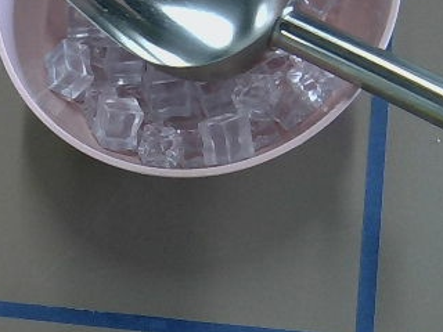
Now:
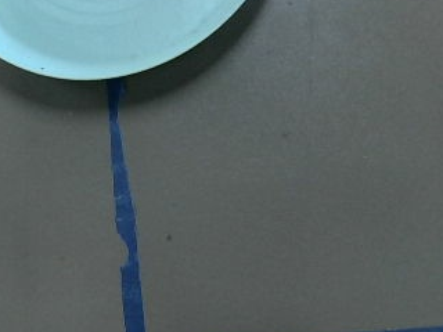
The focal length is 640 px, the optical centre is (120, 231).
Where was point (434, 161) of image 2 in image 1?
out of view
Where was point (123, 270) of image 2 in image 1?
out of view
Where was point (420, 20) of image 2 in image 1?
out of view
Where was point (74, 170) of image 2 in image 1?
out of view
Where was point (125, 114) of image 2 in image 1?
out of view
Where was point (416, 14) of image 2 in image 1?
out of view
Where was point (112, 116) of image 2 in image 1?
out of view
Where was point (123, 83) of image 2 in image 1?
out of view
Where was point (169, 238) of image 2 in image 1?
out of view
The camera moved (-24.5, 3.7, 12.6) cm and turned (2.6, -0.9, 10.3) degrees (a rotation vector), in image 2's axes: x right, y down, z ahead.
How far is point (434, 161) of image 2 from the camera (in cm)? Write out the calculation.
Same point in image 1: out of view, so can't triangulate
Estimated depth ≈ 29.8 cm
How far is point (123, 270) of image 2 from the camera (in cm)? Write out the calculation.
Same point in image 1: out of view, so can't triangulate
Estimated depth ≈ 31.9 cm
